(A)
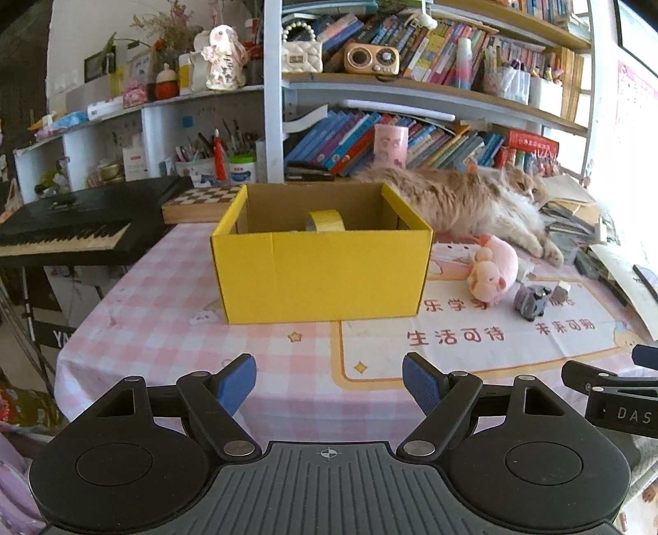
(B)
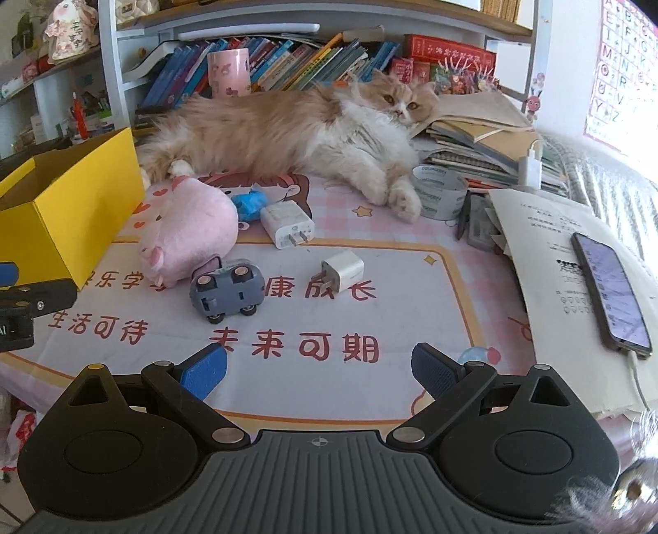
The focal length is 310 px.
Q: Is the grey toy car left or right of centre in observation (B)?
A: left
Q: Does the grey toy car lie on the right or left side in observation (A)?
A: right
